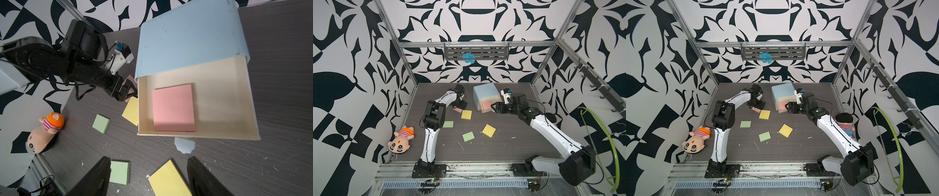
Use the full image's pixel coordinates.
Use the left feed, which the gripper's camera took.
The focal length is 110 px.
Q: Depth reading at the knob located at column 184, row 146?
A: Its depth is about 0.162 m.
Q: Which way should the end effector shift to line up with the knob located at column 184, row 146, left or right?
A: From what I can see, right.
